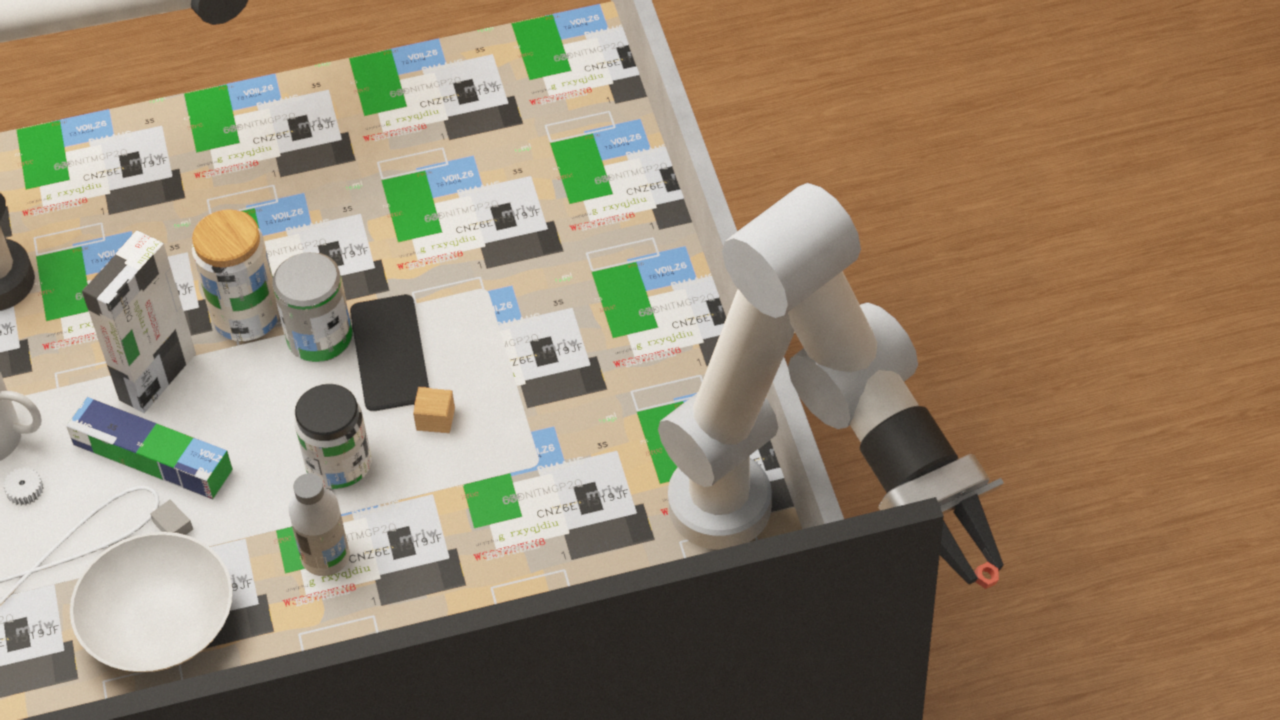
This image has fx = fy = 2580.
What depth would a depth sensor at the camera report for the phone near (388, 351)?
A. 6.0m
B. 2.8m
Answer: B
For this image, determine the depth of pixel (3, 423).
A. 0.6m
B. 1.0m
C. 1.7m
D. 2.8m
Answer: D
Determine whether the box near (139, 321) is located at a distance greater than 2m from the camera.
A. Yes
B. No
Answer: A
Is the gear near (23, 486) in front of pixel (849, 24), as seen from the camera?
A. Yes
B. No
Answer: A
